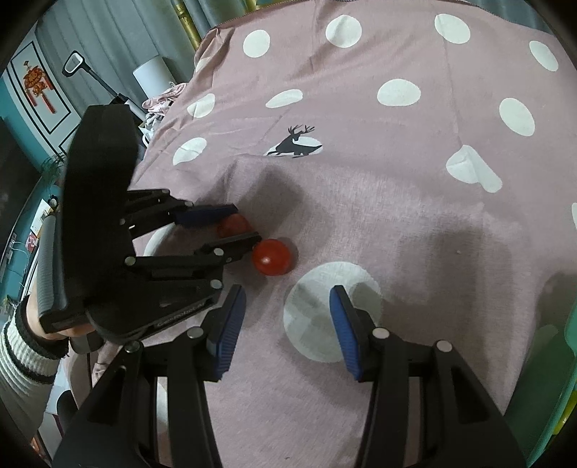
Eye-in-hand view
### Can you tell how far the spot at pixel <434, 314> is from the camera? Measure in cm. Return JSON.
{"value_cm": 11.0}

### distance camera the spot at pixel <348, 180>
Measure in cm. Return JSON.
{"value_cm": 16.3}

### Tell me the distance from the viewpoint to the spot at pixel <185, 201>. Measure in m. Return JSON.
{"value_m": 0.174}

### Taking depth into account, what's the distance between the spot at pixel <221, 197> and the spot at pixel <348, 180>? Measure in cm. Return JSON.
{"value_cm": 12.2}

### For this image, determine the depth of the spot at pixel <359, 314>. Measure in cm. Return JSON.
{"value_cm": 9.7}

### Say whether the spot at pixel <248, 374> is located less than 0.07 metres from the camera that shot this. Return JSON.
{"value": false}

